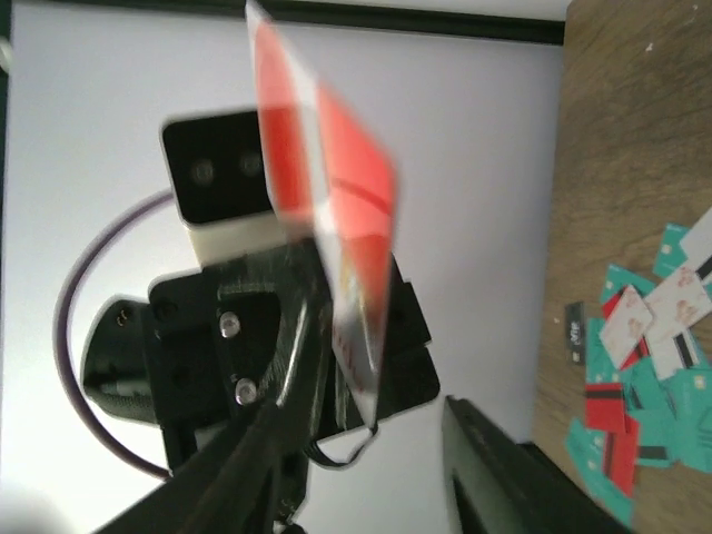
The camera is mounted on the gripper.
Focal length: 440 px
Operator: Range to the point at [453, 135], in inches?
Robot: 29.9
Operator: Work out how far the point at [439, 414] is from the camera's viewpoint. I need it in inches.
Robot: 30.4
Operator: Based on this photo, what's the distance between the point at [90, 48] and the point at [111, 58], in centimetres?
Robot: 4.0
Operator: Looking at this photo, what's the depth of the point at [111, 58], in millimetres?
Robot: 745
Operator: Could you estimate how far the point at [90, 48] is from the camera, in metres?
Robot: 0.743
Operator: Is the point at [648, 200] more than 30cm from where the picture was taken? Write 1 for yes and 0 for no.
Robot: 1
